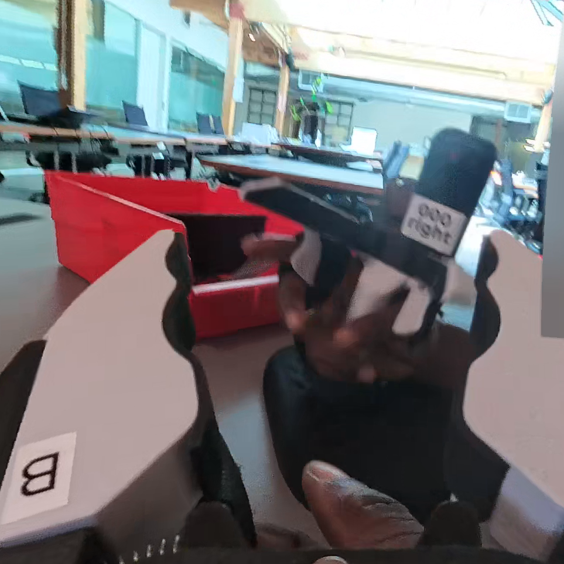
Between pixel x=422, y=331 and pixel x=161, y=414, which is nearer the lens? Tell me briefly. Pixel x=161, y=414 is closer.
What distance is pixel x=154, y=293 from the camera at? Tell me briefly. Looks like 11.1 cm.
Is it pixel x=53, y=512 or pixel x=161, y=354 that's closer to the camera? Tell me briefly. Pixel x=53, y=512.
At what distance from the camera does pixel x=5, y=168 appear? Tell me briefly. It's about 529.0 cm away.
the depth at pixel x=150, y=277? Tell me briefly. The depth is 11.9 cm.
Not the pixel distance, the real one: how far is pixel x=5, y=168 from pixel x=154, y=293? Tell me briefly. I'd say 601.7 cm.
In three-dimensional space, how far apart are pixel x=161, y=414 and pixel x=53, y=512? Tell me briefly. 1.9 cm or so.
